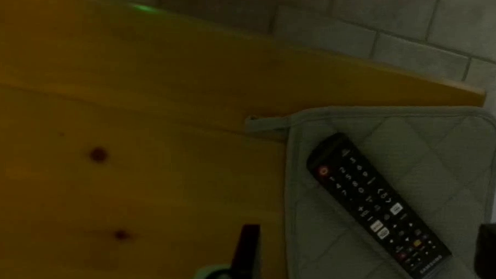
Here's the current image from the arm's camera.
Should the camera pan right to bring the black remote to the centre of the shot?
Options: yes | no

yes

Which way should the wrist camera pan, left or right, to bring the black remote to the middle of the image?
Options: right | left

right

